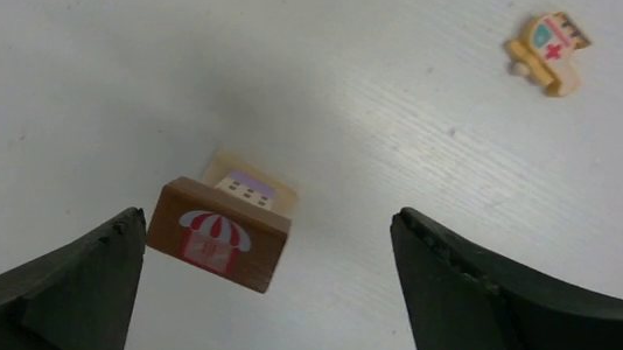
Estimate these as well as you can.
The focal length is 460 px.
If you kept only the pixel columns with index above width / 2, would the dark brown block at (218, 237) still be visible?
no

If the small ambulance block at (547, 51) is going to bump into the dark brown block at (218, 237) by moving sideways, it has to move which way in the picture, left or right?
left

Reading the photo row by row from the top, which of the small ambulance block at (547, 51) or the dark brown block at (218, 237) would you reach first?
the small ambulance block

